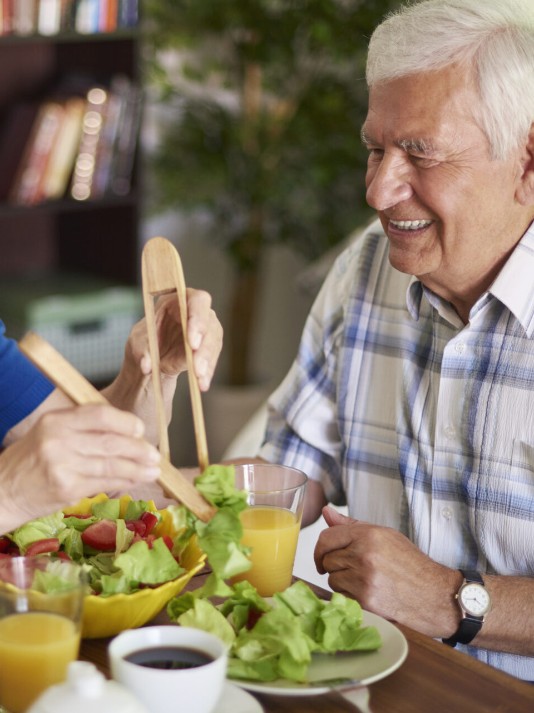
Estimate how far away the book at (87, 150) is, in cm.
321.1
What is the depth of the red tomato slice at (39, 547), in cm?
117.1
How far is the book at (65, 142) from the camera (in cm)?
318.8
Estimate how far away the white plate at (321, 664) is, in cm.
103.6
